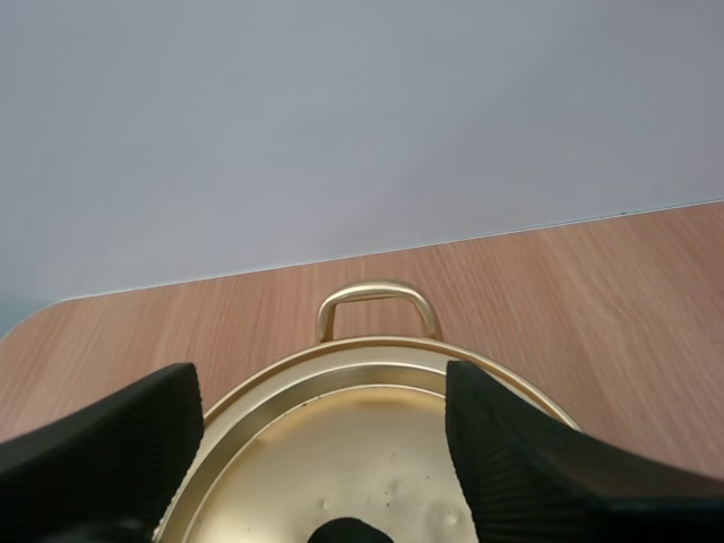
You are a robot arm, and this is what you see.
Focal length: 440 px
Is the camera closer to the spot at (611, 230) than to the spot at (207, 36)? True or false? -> False.
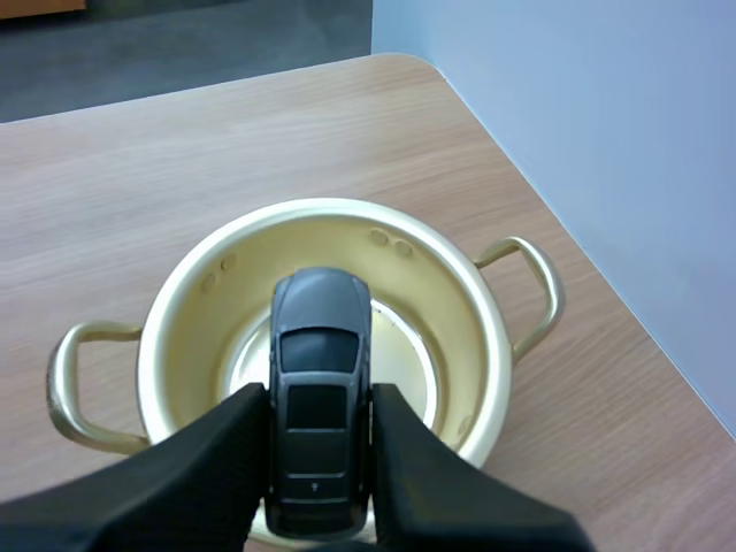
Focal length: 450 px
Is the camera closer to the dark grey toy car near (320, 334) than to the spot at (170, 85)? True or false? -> True.
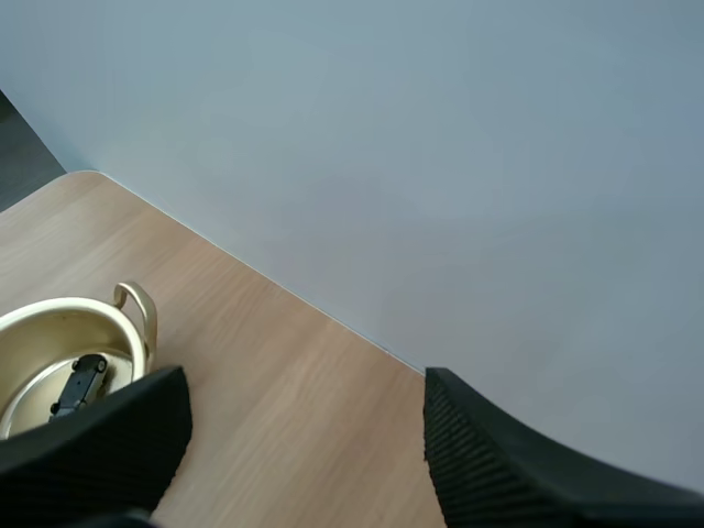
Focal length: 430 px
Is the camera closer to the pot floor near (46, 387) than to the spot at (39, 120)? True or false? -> True.
